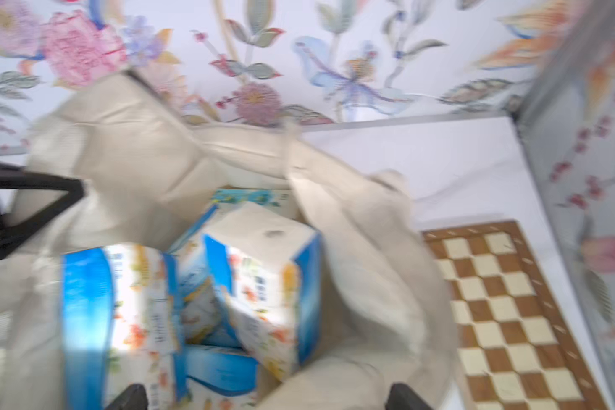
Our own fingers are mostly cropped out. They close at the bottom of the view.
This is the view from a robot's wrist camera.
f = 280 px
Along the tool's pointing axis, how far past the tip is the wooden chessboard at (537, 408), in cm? 13.1 cm
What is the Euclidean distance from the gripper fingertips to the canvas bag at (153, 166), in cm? 25.8 cm
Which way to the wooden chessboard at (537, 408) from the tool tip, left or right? right
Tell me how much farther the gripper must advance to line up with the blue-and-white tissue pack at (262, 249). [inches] 5.2 in
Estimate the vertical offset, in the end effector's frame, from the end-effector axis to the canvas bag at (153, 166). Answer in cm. up: 2.2 cm
